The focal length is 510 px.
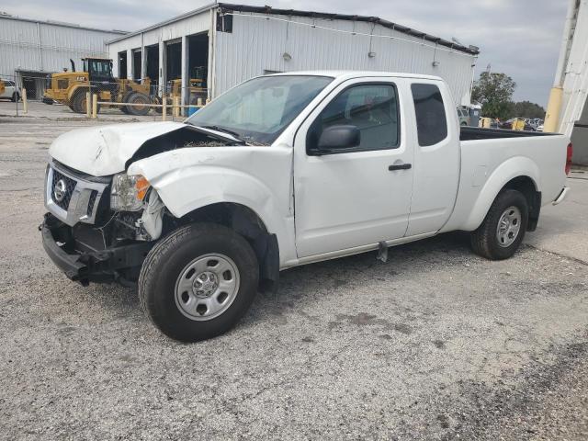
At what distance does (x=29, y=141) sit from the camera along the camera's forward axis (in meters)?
13.9

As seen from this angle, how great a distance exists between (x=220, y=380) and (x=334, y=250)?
1507mm

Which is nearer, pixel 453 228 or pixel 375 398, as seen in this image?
pixel 375 398

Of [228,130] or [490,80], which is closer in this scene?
[228,130]

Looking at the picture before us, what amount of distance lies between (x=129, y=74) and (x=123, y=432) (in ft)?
145

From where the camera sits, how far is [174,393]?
2.84 meters

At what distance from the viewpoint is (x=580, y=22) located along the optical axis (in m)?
12.5

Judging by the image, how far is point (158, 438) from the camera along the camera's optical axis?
2477 millimetres

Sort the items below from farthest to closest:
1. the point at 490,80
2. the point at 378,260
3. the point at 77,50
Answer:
1. the point at 490,80
2. the point at 77,50
3. the point at 378,260

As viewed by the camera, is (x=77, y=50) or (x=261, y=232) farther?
(x=77, y=50)

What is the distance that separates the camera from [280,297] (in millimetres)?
4230

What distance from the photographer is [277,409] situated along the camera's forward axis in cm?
275

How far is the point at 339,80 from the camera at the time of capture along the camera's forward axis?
4.02 metres

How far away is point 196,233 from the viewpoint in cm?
321

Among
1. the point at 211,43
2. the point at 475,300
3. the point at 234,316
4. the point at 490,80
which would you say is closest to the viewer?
the point at 234,316

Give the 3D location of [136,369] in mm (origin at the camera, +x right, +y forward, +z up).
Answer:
(-947, 3043, -897)

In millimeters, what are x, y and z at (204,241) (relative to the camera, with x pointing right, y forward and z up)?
(-569, 3217, -131)

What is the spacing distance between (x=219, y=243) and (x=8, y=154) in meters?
9.79

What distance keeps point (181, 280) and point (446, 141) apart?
2.78 metres

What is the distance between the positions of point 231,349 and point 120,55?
47.4 metres

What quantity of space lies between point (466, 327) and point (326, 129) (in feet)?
5.99

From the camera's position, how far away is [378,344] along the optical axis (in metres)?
3.51

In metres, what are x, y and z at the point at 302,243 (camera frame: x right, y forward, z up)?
(0.07, 3.81, -0.17)
